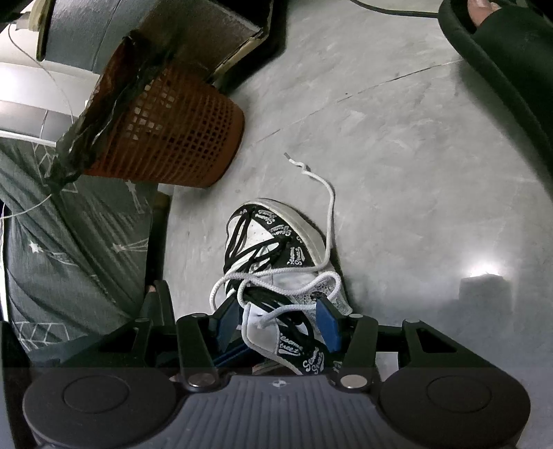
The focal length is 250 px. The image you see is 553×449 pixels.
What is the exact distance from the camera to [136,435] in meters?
0.03

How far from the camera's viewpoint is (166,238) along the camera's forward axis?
614 millimetres

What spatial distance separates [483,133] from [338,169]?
0.17m

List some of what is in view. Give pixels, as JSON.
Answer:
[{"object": "black slipper", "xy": [501, 51]}, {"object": "tongue", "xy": [258, 326]}, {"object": "orange mesh basket", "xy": [180, 137]}]

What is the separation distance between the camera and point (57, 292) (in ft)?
1.22

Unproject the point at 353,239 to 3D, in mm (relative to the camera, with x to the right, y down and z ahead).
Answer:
(77, -7, 251)

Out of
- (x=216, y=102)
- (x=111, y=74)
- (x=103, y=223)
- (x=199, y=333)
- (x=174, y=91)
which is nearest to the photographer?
(x=199, y=333)

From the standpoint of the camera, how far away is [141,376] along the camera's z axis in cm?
5.3

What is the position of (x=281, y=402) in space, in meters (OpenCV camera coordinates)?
(0.001, 0.035, 0.050)

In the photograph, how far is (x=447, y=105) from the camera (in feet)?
0.60

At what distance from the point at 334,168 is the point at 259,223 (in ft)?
0.35

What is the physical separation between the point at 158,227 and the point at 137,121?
389 millimetres

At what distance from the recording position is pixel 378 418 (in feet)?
0.14

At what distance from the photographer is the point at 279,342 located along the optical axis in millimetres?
177

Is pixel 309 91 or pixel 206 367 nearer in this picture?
pixel 206 367

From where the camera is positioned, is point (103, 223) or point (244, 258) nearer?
point (244, 258)

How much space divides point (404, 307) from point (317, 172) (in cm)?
18.2

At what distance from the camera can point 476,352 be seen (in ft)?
0.48
